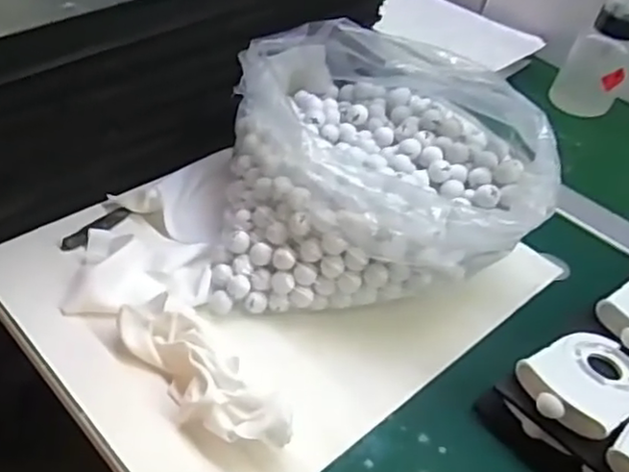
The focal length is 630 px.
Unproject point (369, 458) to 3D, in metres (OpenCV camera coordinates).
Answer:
(0.031, 0.137, 0.395)

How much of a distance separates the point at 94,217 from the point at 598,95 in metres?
0.553

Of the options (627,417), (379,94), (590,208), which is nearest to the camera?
(627,417)

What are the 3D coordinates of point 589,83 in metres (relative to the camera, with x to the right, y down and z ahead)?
(0.278, -0.158, 0.760)

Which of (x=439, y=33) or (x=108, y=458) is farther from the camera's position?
(x=439, y=33)

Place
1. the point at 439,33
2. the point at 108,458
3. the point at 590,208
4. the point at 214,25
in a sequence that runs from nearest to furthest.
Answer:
the point at 108,458
the point at 214,25
the point at 590,208
the point at 439,33

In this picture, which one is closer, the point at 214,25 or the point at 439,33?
the point at 214,25

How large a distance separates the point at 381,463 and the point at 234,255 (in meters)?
0.171

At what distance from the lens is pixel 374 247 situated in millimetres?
441

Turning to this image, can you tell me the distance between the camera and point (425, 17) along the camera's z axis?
0.865 m

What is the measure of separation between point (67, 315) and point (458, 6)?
68.6 centimetres

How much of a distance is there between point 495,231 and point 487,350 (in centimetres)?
8.8

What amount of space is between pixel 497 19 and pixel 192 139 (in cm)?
50.0

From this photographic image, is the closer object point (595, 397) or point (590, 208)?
point (595, 397)

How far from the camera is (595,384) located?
423mm

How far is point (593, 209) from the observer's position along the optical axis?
0.644 metres

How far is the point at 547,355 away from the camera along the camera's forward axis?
16.92 inches

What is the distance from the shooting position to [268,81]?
480 millimetres

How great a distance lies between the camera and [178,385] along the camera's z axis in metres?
0.398

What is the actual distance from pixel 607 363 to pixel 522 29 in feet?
1.754

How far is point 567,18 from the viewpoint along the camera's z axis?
2.720ft

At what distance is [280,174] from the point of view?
0.459 metres

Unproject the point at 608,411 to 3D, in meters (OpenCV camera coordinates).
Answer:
(0.167, 0.106, 0.410)
